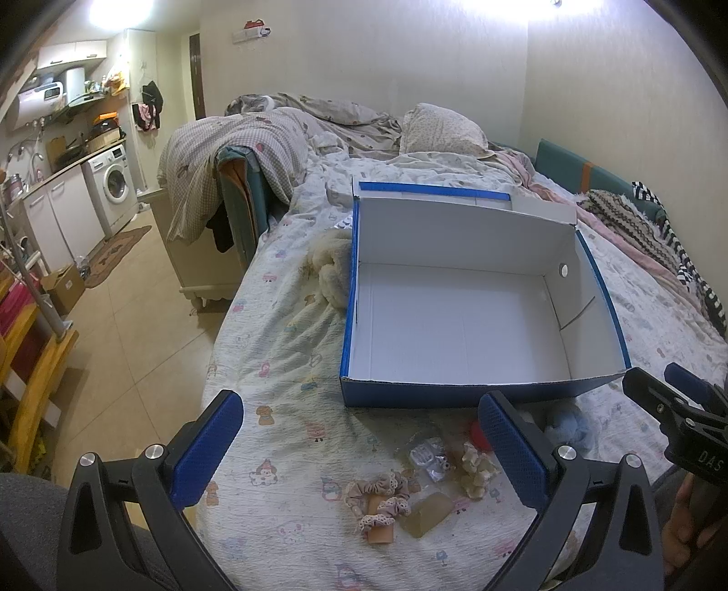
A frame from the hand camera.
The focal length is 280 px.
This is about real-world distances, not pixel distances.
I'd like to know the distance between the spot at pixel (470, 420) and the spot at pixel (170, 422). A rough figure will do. The direct distance between the spot at pixel (470, 420) and the spot at pixel (170, 422) works out to 94 centimeters.
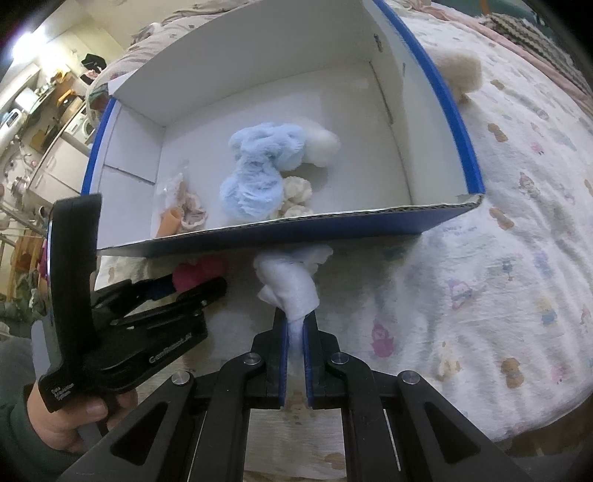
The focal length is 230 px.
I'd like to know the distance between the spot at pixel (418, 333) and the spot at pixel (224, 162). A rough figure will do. The direct distance between the spot at pixel (418, 333) and the spot at pixel (224, 162) works out to 26 centimeters.
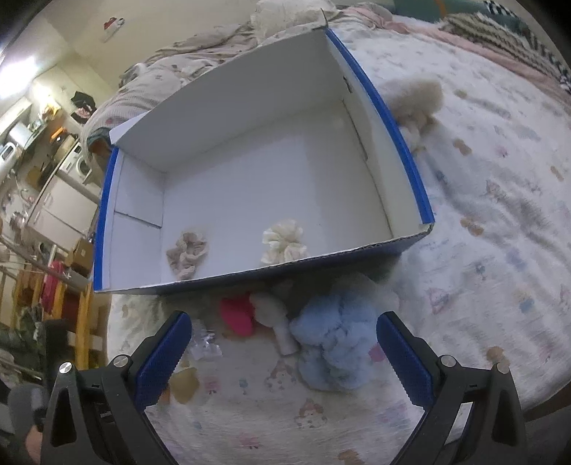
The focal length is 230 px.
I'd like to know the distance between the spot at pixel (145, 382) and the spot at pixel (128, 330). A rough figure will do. The direct distance between the spot at pixel (145, 382) and the spot at pixel (128, 330) works out to 33 centimeters.
